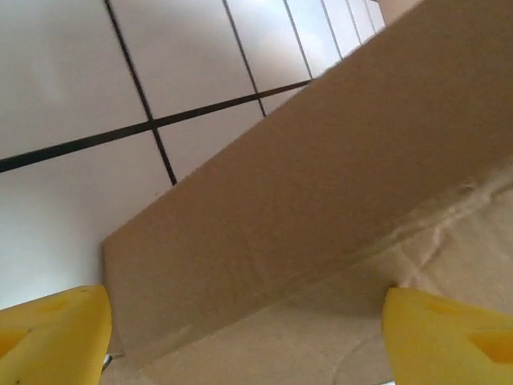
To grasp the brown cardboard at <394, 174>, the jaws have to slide right.
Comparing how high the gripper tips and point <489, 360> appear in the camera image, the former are higher.
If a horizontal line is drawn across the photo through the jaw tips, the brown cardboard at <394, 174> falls above it.
